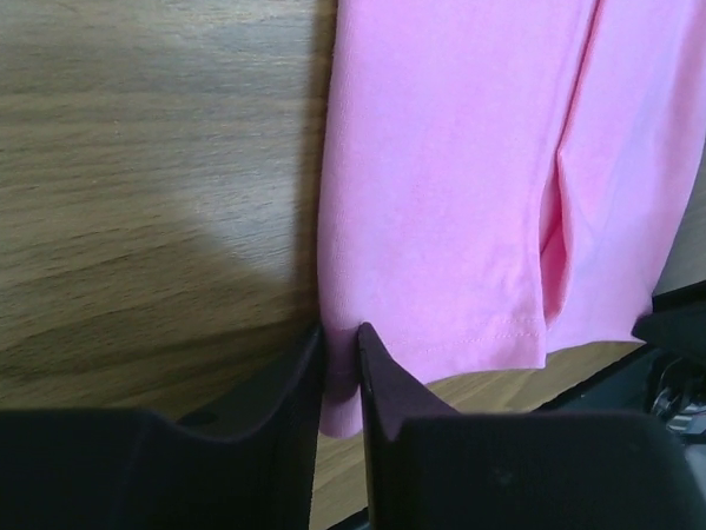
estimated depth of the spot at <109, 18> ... 4 inches.
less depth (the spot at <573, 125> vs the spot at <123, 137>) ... The spot at <123, 137>.
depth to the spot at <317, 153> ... 5 inches.
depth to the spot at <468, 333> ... 7 inches.
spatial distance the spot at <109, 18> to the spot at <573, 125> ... 7 inches.
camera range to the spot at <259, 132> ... 5 inches.
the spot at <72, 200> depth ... 4 inches.
